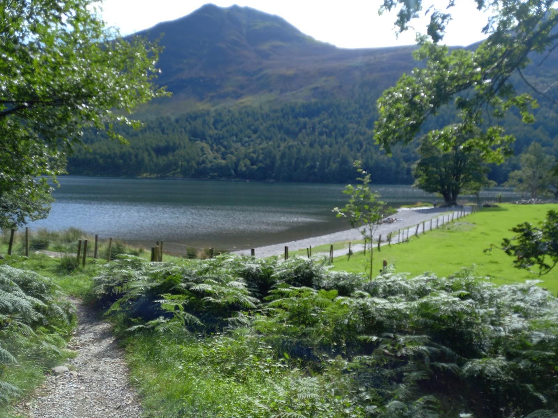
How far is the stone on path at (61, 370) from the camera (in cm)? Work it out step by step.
Edges: (51, 371), (68, 368)
True span ≈ 23.9 cm
Apparent span = √((68 - 51)² + (371 - 368)²) = 17 px
Focal length ≈ 440 px
Depth = focal length × true span / apparent span = 440 × 23.9 / 17 = 618.6 cm
